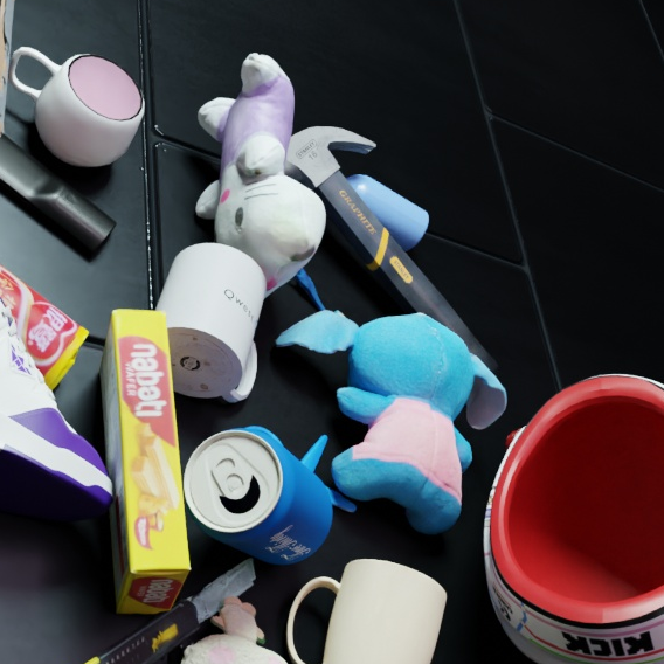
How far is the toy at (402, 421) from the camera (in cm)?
94.6
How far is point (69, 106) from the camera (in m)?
0.886
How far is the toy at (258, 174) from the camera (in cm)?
95.5
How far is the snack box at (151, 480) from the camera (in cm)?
76.5
